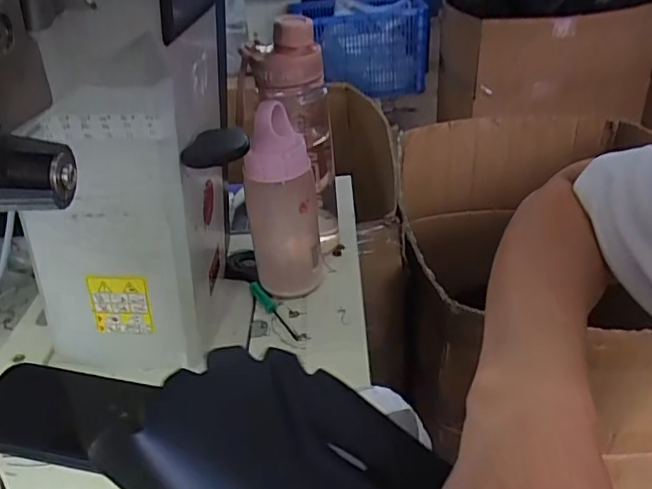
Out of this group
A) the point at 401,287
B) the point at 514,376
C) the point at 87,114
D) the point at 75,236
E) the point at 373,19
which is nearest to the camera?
the point at 514,376

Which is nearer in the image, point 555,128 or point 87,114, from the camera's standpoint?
point 87,114

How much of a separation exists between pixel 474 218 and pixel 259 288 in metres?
0.94

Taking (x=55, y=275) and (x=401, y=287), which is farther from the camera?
(x=401, y=287)

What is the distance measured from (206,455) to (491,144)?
125.5cm

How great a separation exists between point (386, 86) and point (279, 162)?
2304mm

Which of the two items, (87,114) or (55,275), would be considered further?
(55,275)

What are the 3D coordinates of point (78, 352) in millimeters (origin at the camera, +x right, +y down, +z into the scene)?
(-217, 95, 476)

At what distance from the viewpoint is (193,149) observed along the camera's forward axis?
0.40m

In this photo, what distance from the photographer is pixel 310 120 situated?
0.62 metres

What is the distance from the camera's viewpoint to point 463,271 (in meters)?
1.44

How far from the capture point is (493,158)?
1.35 metres

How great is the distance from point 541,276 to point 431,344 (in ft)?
1.62

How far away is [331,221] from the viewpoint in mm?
699

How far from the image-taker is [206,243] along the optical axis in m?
0.66

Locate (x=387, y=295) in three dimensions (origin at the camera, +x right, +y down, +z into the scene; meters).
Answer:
(0.095, 0.080, 0.876)

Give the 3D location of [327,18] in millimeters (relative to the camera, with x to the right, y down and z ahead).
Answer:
(5, -1051, 2600)

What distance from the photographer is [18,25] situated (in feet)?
0.56

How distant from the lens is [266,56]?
0.53 meters

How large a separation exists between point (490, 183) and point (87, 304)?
1.12m

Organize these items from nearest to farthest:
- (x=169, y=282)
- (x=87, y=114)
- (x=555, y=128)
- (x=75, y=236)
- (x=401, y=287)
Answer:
(x=87, y=114), (x=75, y=236), (x=169, y=282), (x=401, y=287), (x=555, y=128)

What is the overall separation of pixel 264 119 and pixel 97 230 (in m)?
0.18

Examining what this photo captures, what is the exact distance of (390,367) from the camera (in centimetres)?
90.3
